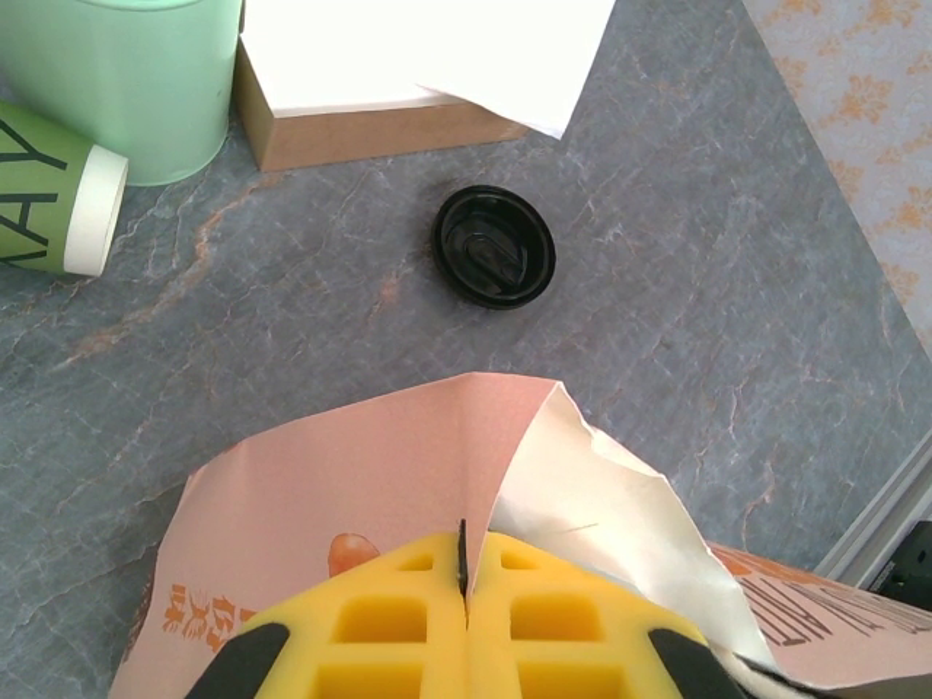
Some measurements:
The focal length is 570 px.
Of the right or left border of the picture, which does the dark green cup sit nearer to? -> Left
If the loose black lid slid steadily leftward across the picture while the dark green cup stayed put, would their side-to-side gap shrink at first? -> Yes
If the arm drove the camera straight at either of the dark green cup or the loose black lid at the same speed, which would leave less time to stop before impact? -> The dark green cup
